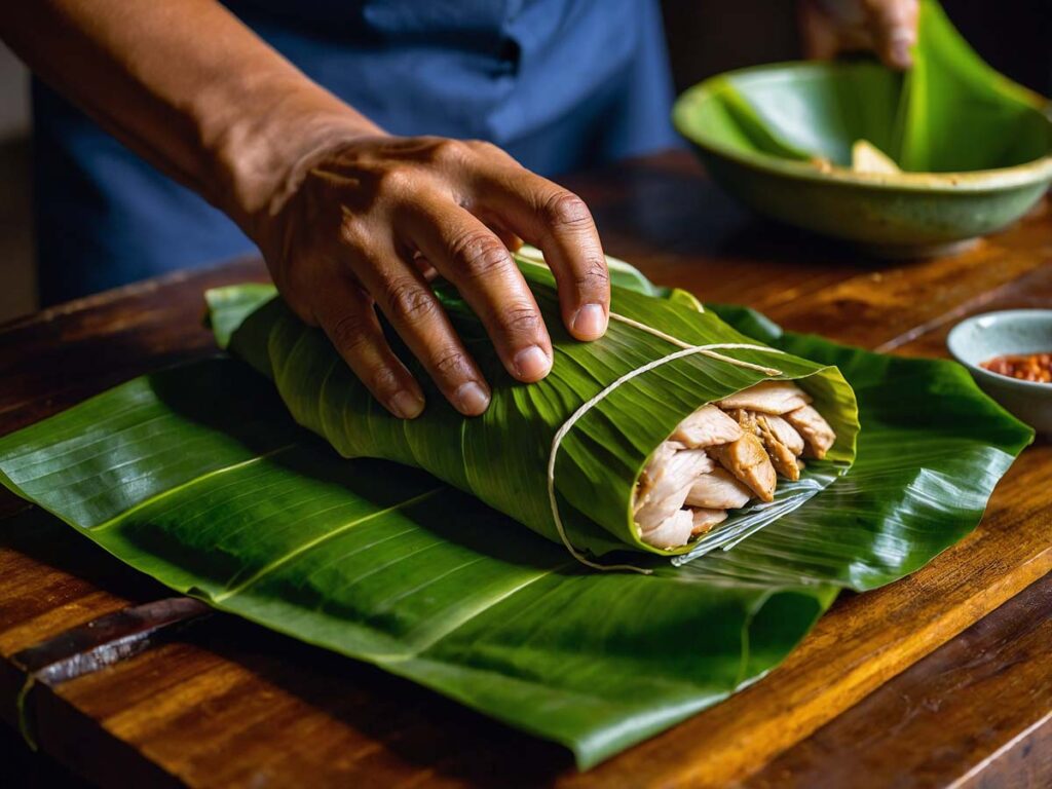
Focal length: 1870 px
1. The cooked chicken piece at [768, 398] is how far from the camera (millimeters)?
It's about 729 millimeters away.
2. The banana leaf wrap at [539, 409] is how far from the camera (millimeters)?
It's about 711 millimeters away.
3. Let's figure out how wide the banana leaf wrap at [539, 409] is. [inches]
That'd be about 3.9 inches.
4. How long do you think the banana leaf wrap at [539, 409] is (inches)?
Roughly 9.8 inches.
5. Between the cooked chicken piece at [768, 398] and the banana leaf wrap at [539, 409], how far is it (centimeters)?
Straight line: 9.1 centimeters.
